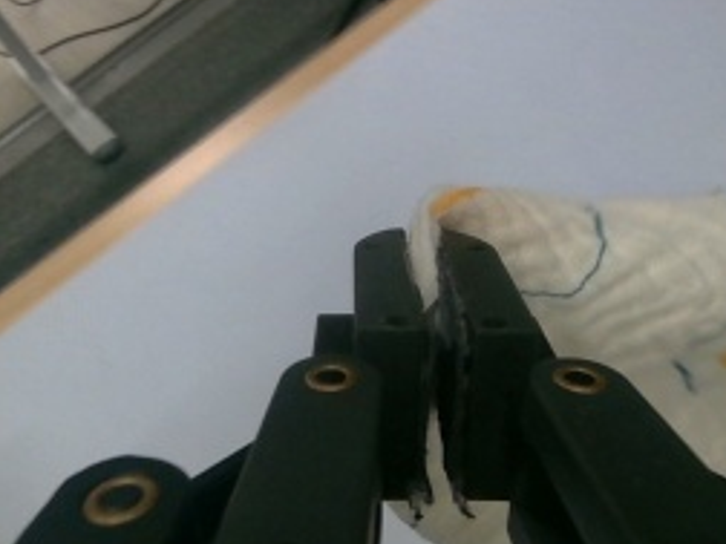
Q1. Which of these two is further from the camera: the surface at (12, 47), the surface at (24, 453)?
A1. the surface at (12, 47)

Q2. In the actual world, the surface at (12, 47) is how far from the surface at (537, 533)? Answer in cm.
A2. around 167.4 cm

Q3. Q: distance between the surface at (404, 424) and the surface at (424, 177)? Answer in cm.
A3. around 19.9 cm

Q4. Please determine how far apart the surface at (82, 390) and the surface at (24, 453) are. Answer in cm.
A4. around 3.1 cm

